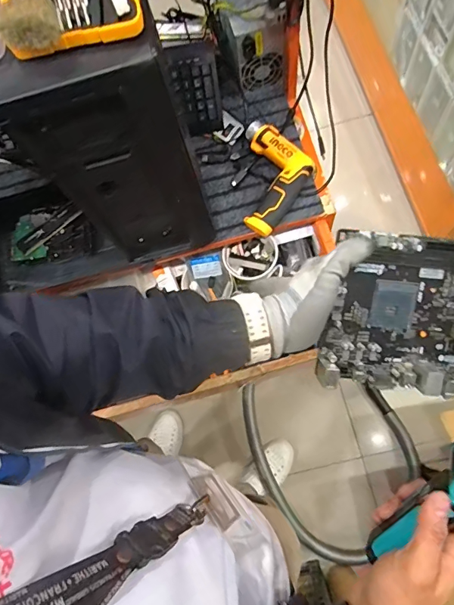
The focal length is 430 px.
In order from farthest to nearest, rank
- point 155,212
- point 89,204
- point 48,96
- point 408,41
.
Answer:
1. point 408,41
2. point 155,212
3. point 89,204
4. point 48,96

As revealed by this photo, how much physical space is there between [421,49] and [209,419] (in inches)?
51.00

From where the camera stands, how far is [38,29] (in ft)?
1.113

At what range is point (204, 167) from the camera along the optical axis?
82.4cm

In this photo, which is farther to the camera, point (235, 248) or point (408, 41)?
point (408, 41)

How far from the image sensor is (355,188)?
1.956m

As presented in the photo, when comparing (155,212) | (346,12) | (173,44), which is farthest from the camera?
(346,12)

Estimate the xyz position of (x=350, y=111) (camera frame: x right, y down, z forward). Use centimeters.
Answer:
(53.2, -82.2, 182.8)

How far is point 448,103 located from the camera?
3.845 ft

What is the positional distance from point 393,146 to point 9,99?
175.7 centimetres

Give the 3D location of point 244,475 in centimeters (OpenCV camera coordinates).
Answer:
(5.3, 53.7, 132.0)

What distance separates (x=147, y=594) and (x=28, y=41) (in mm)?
424

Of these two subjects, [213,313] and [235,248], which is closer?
[213,313]

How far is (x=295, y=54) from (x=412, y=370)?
1.947ft

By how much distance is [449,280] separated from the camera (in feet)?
1.594

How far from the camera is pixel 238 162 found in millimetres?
811

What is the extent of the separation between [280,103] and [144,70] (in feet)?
1.775

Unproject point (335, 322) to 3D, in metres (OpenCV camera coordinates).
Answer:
(0.124, 0.023, 0.484)

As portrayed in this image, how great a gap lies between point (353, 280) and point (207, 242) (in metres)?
0.350

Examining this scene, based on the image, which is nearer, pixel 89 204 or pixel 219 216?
pixel 89 204

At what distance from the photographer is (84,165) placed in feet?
1.639

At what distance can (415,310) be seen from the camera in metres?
0.493

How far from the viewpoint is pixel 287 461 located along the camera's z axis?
52.39 inches
